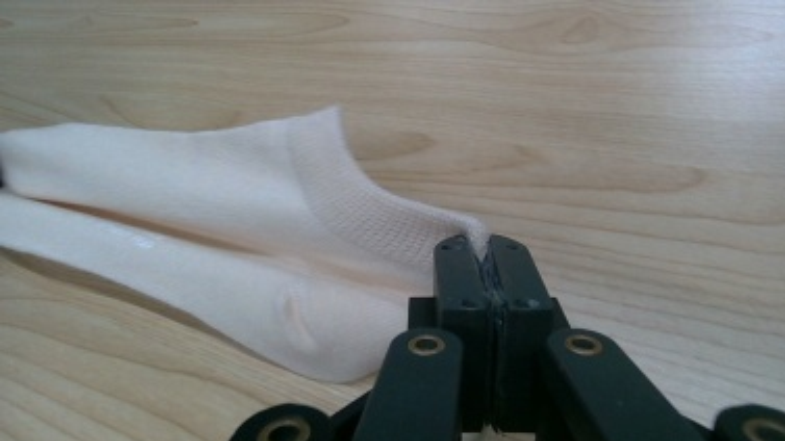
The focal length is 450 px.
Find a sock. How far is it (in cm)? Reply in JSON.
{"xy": [302, 288], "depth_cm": 11.8}
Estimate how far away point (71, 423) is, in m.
0.138
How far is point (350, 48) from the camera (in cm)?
19.5
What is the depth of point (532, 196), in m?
0.135
